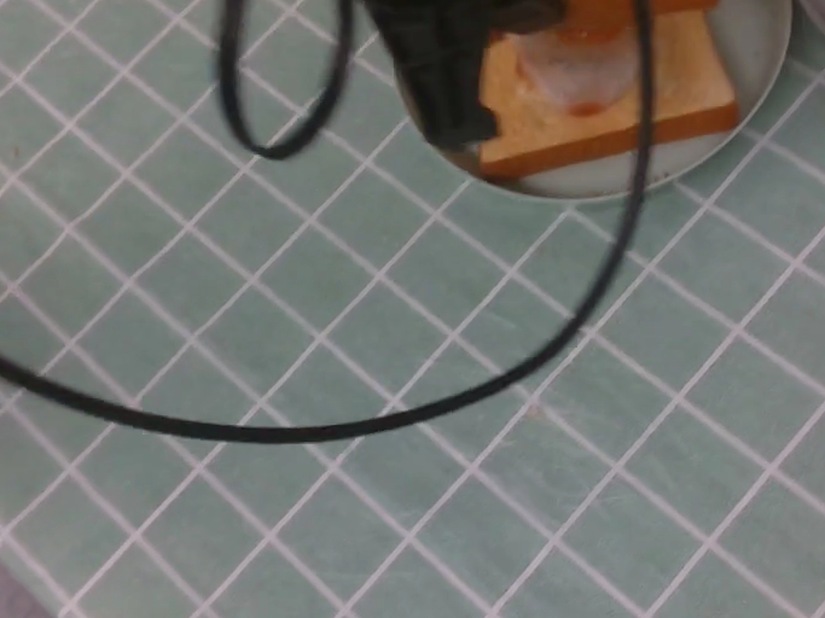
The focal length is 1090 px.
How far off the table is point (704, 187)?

approximately 0mm

